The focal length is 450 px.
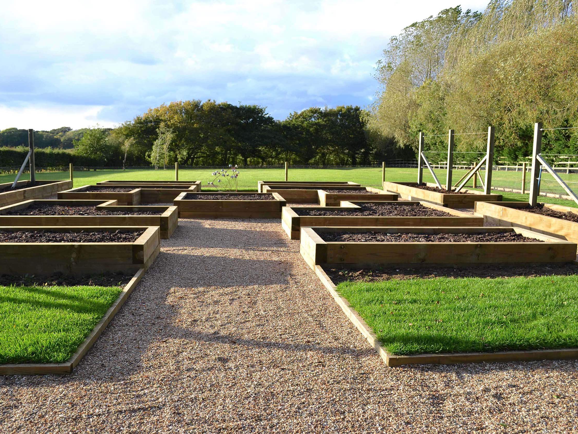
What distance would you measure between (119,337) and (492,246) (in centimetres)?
450

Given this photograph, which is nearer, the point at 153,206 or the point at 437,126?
the point at 153,206

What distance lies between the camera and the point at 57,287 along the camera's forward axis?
4.33 m

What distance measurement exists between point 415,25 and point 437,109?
11.7m

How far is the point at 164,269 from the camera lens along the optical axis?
5545 mm

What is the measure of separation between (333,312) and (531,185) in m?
7.54

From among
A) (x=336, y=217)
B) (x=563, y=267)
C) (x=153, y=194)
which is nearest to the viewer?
(x=563, y=267)

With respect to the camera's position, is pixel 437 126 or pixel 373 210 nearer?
pixel 373 210

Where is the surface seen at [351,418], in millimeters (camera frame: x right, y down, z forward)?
(344, 1117, 2506)

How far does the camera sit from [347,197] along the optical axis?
11500 millimetres

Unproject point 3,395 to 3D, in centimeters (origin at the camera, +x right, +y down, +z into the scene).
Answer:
(-171, 107, 261)

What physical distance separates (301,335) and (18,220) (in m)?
5.55

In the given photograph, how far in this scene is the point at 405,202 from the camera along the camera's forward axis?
1051 centimetres

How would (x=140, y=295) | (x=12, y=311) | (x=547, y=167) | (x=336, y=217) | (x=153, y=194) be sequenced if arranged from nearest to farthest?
(x=12, y=311)
(x=140, y=295)
(x=336, y=217)
(x=547, y=167)
(x=153, y=194)

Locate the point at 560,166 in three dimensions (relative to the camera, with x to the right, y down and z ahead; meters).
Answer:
(13.49, -2.51, 22.96)

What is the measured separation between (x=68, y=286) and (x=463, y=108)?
23687 millimetres

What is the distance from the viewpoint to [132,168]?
41384 mm

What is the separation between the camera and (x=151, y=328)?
12.1 ft

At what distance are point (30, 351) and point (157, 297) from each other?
1.55m

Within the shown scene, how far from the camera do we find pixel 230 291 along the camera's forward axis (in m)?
4.73

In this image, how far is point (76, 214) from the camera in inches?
321

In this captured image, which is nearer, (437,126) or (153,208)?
(153,208)

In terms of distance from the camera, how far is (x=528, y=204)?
981 cm
